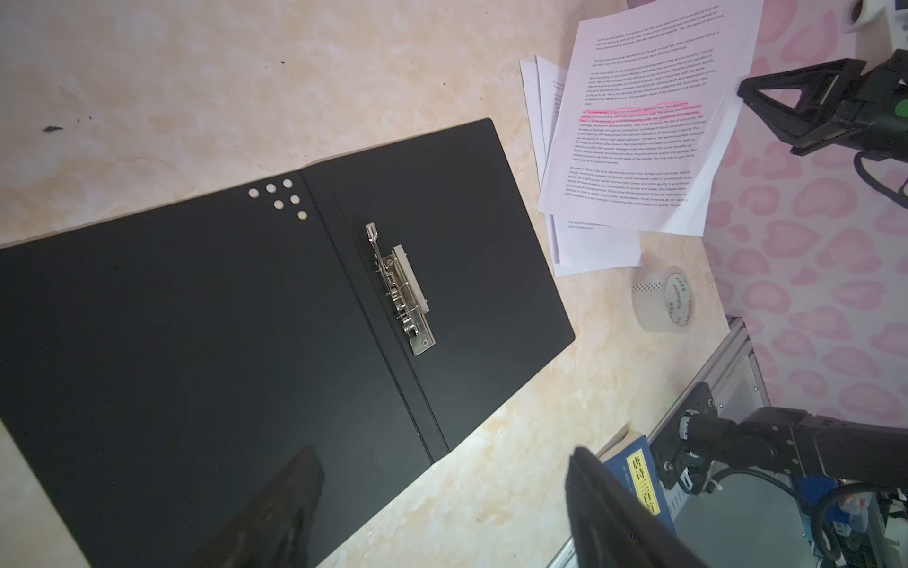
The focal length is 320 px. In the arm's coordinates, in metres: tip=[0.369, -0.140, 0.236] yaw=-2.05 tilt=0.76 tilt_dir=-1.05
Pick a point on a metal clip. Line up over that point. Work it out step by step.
Metal clip: pixel (408, 300)
Going straight down, the gripper lands at: (327, 378)
Offset right in the picture ~ 0.073 m
Offset up in the picture ~ 0.070 m
Picture right, in the arm's axes = (cos(yaw), sin(yaw)) = (cos(-2.05), sin(-2.05)) = (-0.461, -0.887)
Picture up, in the arm's axes = (-sin(yaw), cos(yaw)) = (0.887, -0.461)
Move = offset right * picture right + offset up * picture up = 0.073 * (-0.461, -0.887) + 0.070 * (0.887, -0.461) = (0.028, -0.097) m
New position = tip + move = (0.369, -0.140) + (0.028, -0.097) = (0.397, -0.237) m
Distance to move = sqrt(0.028**2 + (-0.097)**2) = 0.101 m
Lined up already (within 0.02 m)? 0.101 >= 0.02, so no
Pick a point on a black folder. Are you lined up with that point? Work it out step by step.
Black folder: pixel (206, 346)
Going straight down, the gripper lands at: (327, 378)
Offset right in the picture ~ -0.094 m
Offset up in the picture ~ 0.029 m
Picture right, in the arm's axes = (cos(yaw), sin(yaw)) = (cos(-2.05), sin(-2.05)) = (-0.461, -0.887)
Picture up, in the arm's axes = (-sin(yaw), cos(yaw)) = (0.887, -0.461)
Move = offset right * picture right + offset up * picture up = -0.094 * (-0.461, -0.887) + 0.029 * (0.887, -0.461) = (0.069, 0.070) m
New position = tip + move = (0.369, -0.140) + (0.069, 0.070) = (0.438, -0.070) m
Distance to move = sqrt(0.069**2 + 0.070**2) = 0.098 m
Lined up (within 0.02 m)? 0.098 >= 0.02, so no
